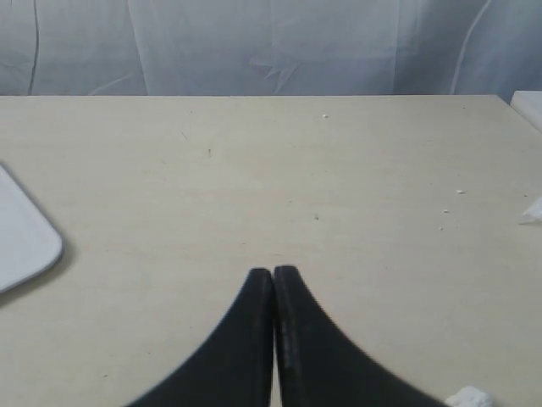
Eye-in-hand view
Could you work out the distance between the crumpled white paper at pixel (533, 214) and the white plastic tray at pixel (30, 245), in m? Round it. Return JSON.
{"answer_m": 0.47}
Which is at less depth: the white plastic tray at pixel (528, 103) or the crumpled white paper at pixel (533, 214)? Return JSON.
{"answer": "crumpled white paper"}
